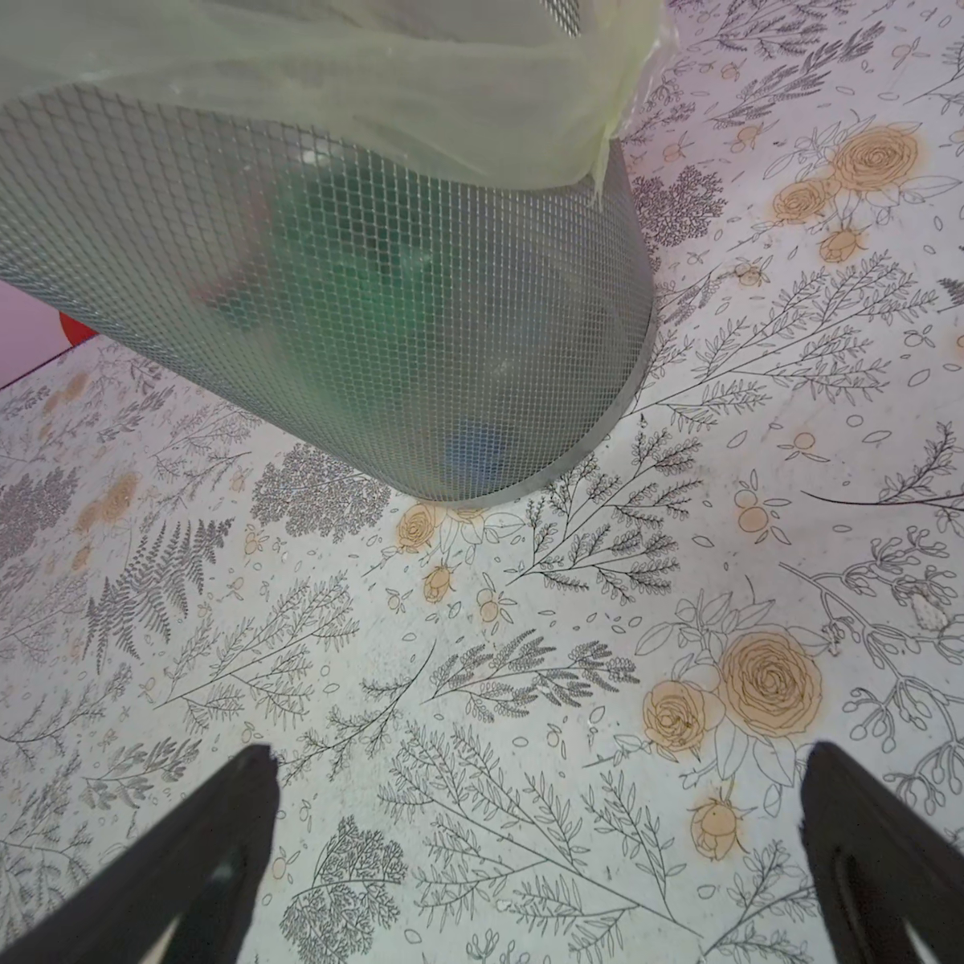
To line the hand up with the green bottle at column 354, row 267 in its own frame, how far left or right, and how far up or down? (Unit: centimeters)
left: 5.4 / up: 6.5
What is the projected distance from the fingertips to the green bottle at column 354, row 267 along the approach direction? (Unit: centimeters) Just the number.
11.1
